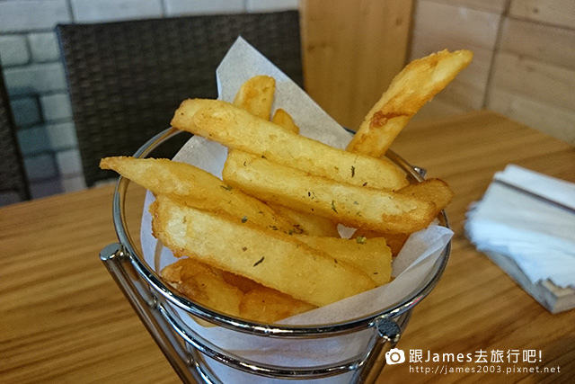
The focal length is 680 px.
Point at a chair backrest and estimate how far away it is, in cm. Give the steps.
Location: (157, 72)
Edges: (73, 106), (297, 16)
Apparent size = sqrt((297 - 73)^2 + (106 - 16)^2) = 241 px
Real size ≈ 38.0 cm
Depth = focal length * real size / apparent size = 680 * 38.0 / 241 = 107.2 cm
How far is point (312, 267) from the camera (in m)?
0.51
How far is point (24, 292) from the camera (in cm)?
66.4
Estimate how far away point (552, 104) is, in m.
1.31
